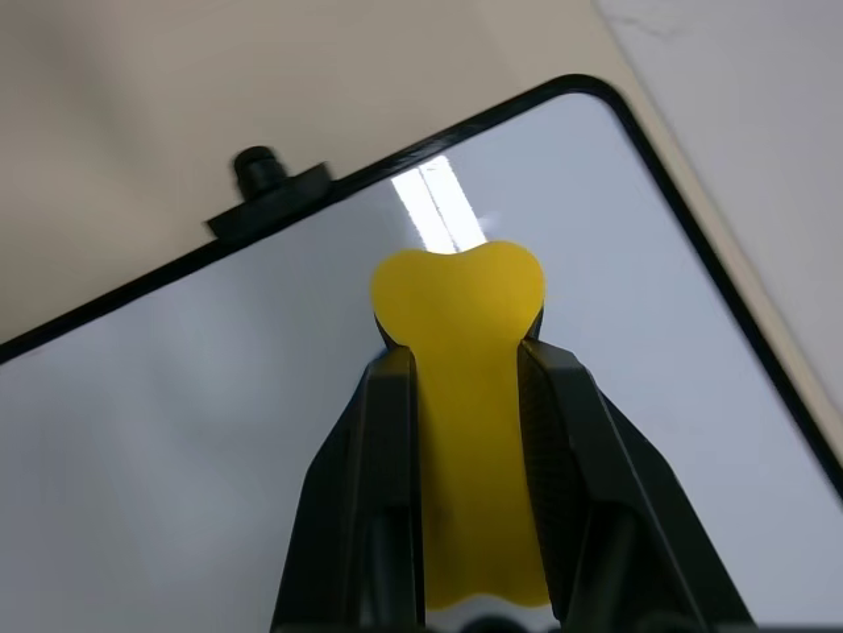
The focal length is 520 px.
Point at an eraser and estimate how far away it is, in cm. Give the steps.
Position in the image: (461, 397)
Endpoints: (457, 254), (470, 597)
Size in pixels = √((470 − 457)² + (597 − 254)²) = 343 px
Real size ≈ 6.1 cm
Distance from the camera = focal length × real size ÷ size in pixels = 520 × 6.1 ÷ 343 = 9.2 cm
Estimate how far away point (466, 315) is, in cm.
9.7
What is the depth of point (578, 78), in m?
0.13
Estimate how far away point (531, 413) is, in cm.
8.4
